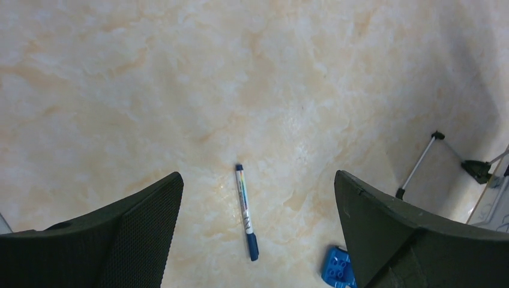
(1) How far must I translate sideways so my jaws align with the blue marker cap near (251, 237), in mm? Digits only. Positive means right.
Solution: -10
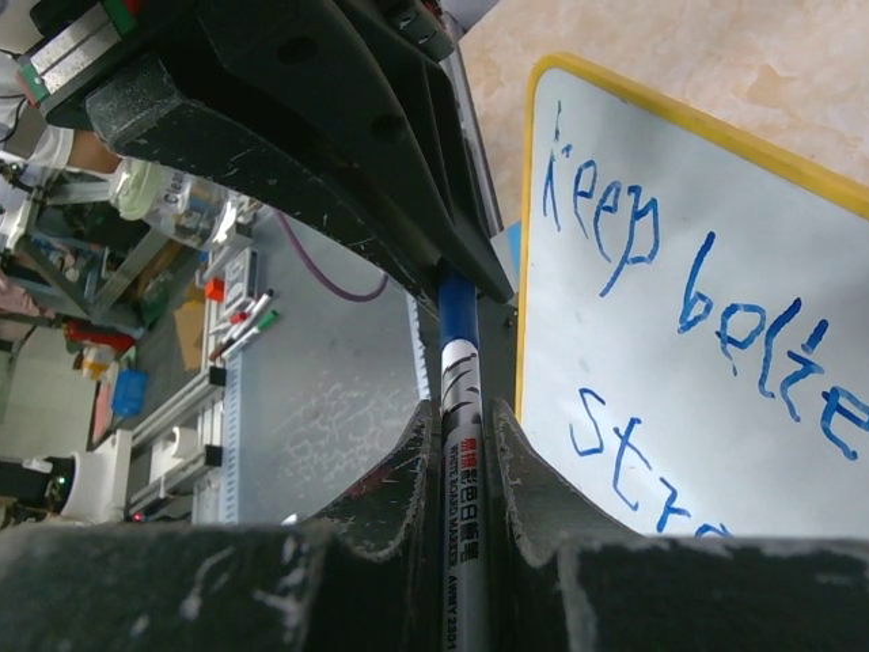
(2) How far must I translate sideways so my jaws align with the whiteboard near (792, 347), in mm? Digits only. Count right as positive.
Solution: 102
